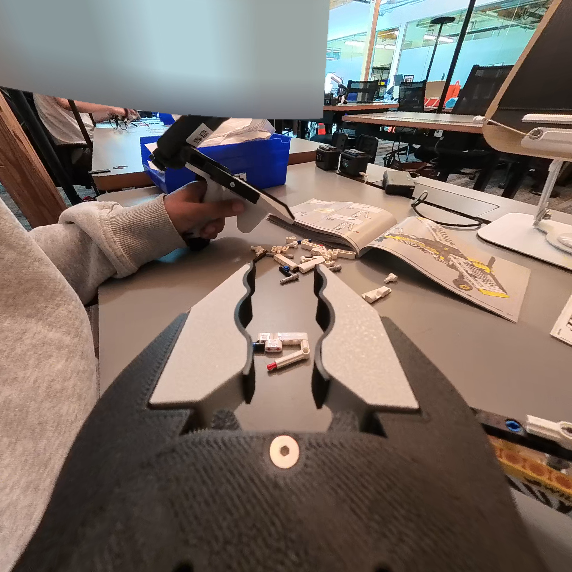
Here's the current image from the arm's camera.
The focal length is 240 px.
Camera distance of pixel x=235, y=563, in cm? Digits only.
3.7

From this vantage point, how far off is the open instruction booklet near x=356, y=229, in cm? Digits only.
35.3

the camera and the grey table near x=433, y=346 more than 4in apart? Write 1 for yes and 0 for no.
1

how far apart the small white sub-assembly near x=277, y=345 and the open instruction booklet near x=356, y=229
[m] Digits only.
0.226

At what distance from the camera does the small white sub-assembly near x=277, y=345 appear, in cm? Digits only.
21.1

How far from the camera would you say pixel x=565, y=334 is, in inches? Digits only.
8.9

